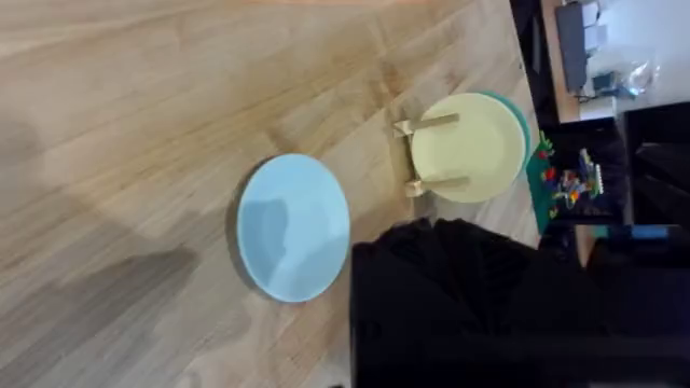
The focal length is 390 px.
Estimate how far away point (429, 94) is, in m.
0.496
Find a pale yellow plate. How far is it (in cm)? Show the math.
Pixel: (472, 149)
Edges: (429, 109), (507, 186)
Span in the image = sqrt((507 - 429)^2 + (186 - 109)^2) = 110 px
True span ≈ 11.3 cm
Distance from the camera = focal length * true span / span in the image = 390 * 11.3 / 110 = 40.1 cm
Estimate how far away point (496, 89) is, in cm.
68.0
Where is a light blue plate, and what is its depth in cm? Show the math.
Pixel: (293, 215)
Edges: (293, 154), (293, 301)
Span in the image = 301 - 154 = 147 px
True span ≈ 11.1 cm
Distance from the camera = focal length * true span / span in the image = 390 * 11.1 / 147 = 29.4 cm
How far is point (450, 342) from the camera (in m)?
0.119
